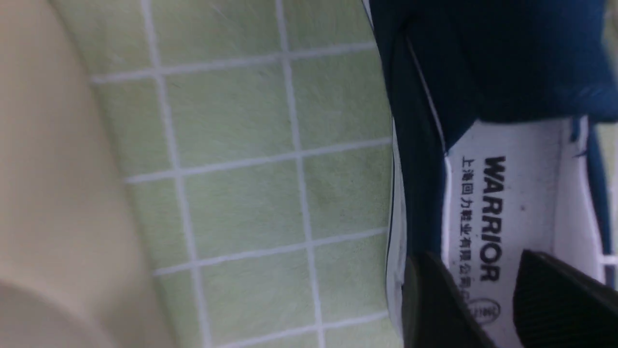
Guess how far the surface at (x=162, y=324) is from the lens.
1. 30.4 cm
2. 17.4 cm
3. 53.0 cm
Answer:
2
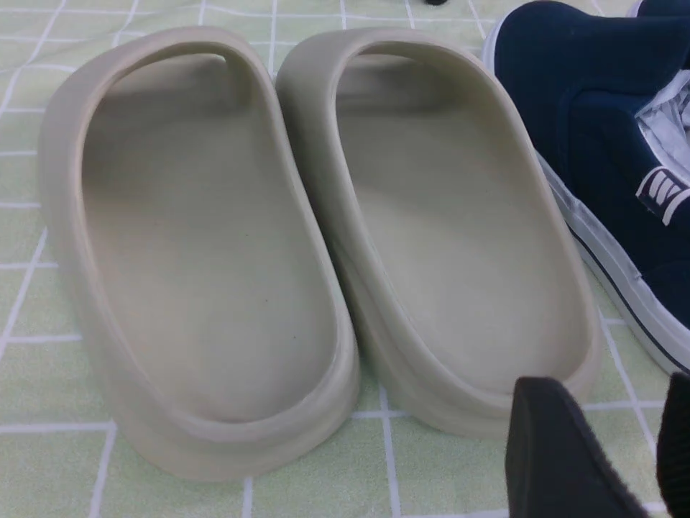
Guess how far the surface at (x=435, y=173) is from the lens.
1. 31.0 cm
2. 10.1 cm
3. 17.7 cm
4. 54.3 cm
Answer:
1
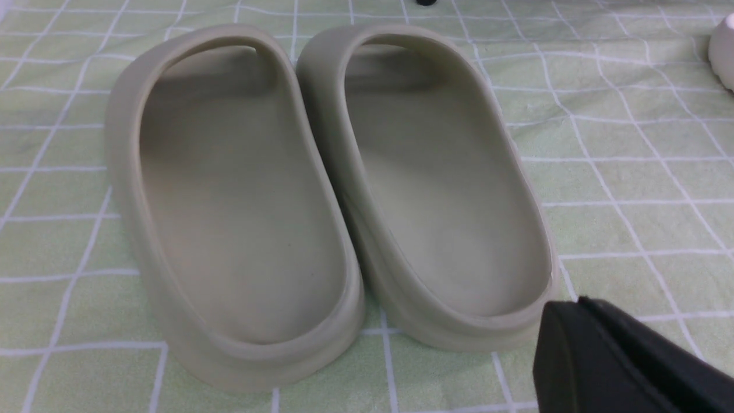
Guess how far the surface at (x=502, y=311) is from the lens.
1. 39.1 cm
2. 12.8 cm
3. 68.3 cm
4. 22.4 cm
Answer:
4
